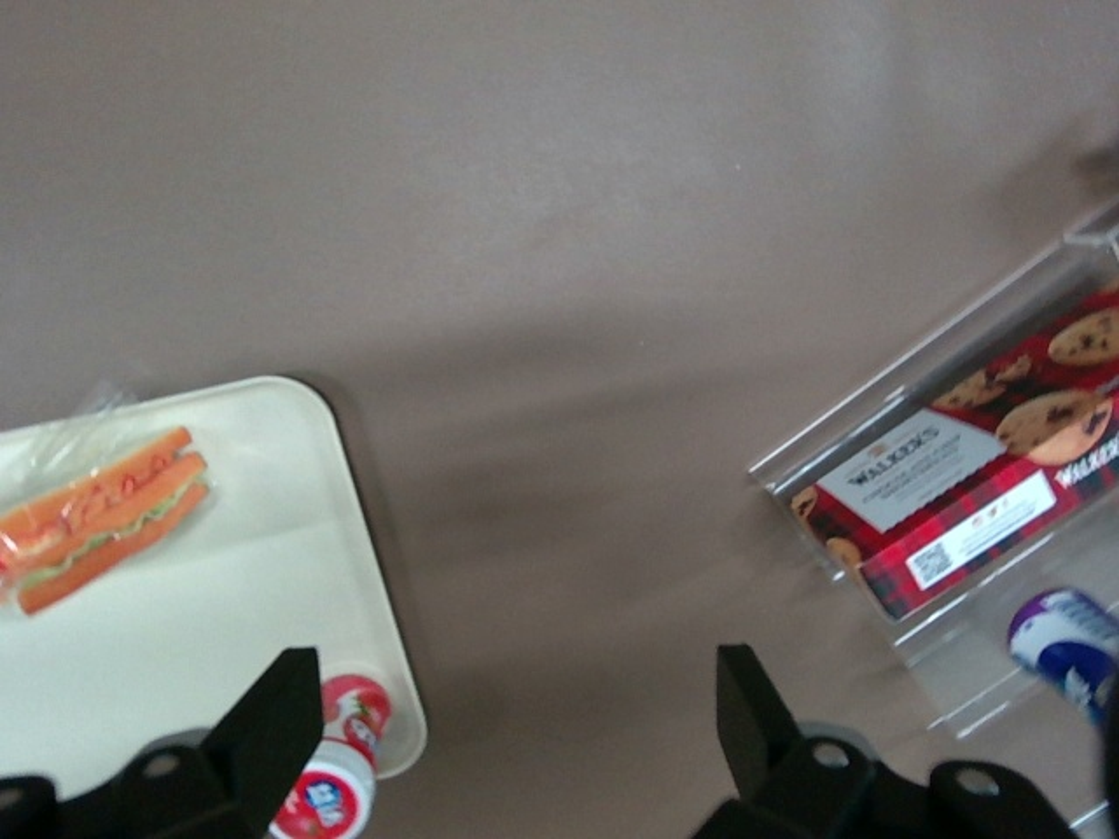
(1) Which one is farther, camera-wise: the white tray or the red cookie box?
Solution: white tray
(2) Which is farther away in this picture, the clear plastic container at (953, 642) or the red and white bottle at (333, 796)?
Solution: clear plastic container
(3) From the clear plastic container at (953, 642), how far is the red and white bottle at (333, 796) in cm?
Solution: 40.0
